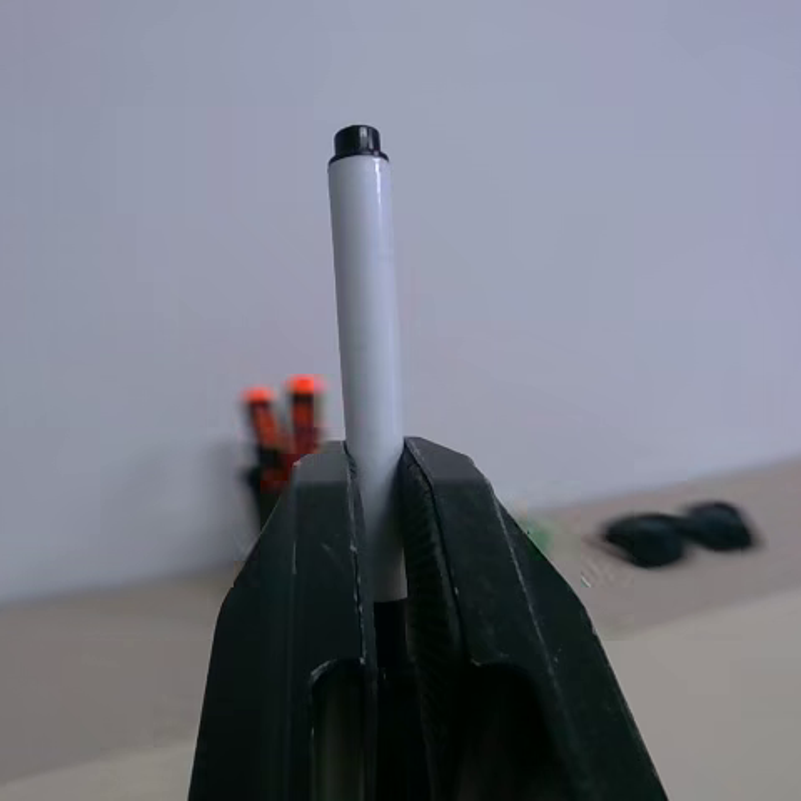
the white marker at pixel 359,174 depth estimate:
93 mm
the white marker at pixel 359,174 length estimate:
67 mm
